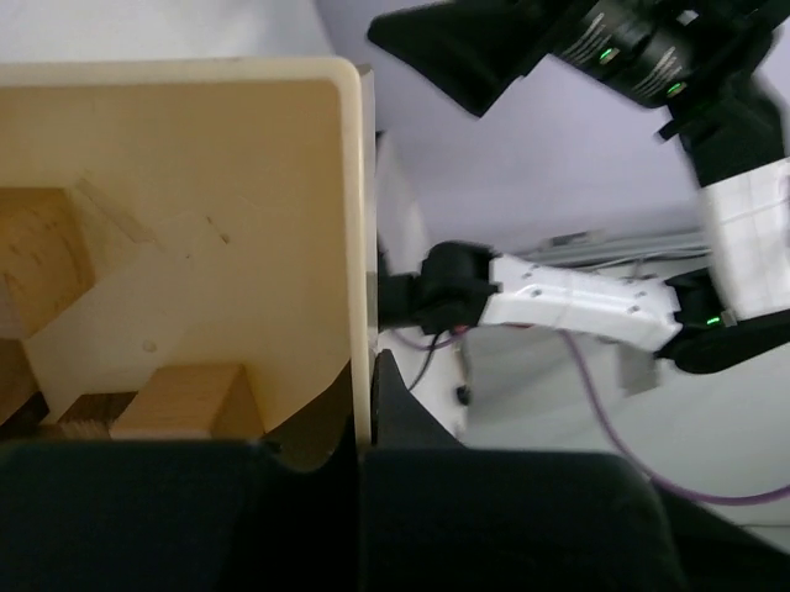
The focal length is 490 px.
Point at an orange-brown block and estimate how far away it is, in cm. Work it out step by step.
Pixel: (185, 401)
Opposite edges: (131, 402), (255, 400)
Apparent size = sqrt((255 - 131)^2 + (402 - 400)^2) = 124 px
True size ≈ 3.7 cm
Distance = focal length * true size / apparent size = 490 * 3.7 / 124 = 14.6 cm
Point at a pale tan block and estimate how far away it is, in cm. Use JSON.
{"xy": [37, 260], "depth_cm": 12.4}
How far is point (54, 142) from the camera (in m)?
0.124
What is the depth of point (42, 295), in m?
0.127
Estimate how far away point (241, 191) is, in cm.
12.9
